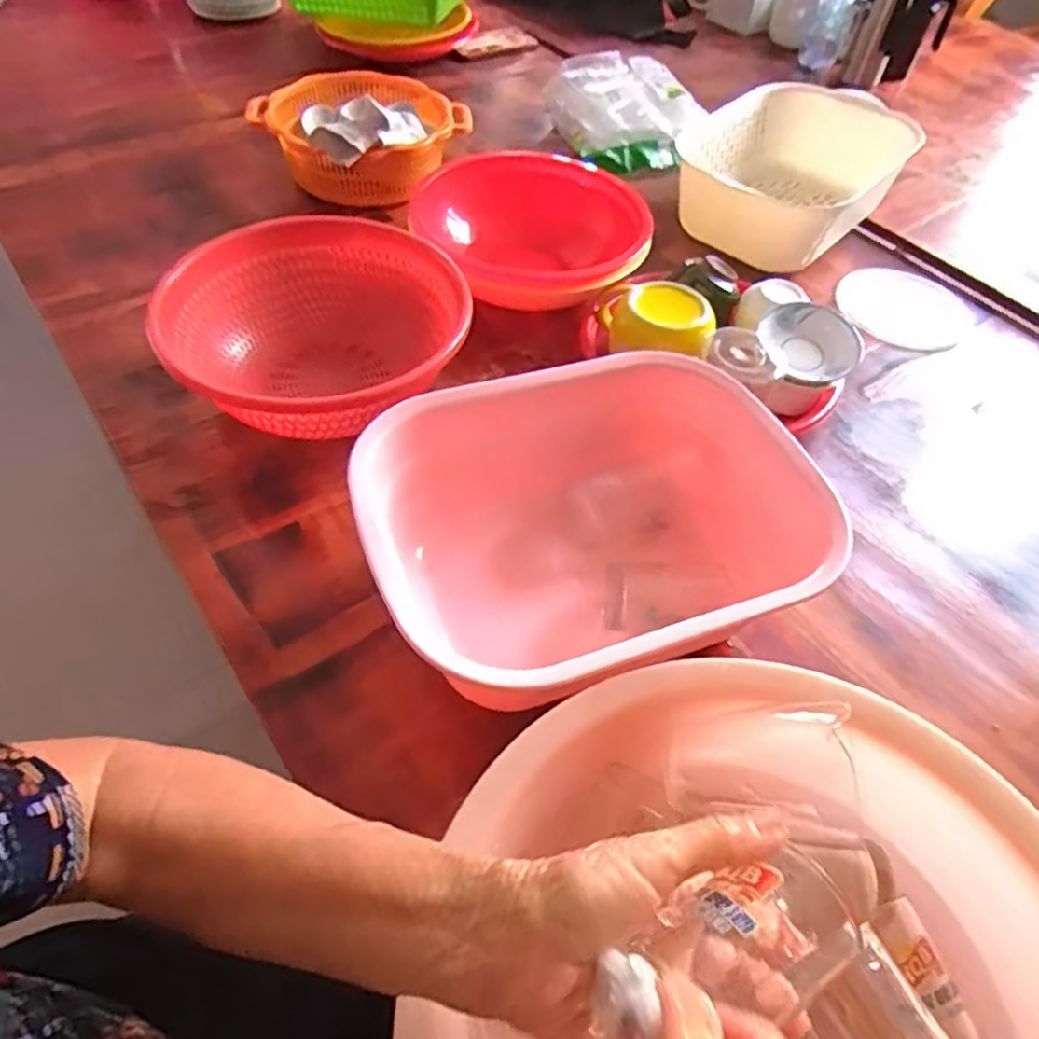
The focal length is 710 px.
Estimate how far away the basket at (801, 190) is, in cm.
86.9
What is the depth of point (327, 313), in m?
0.58
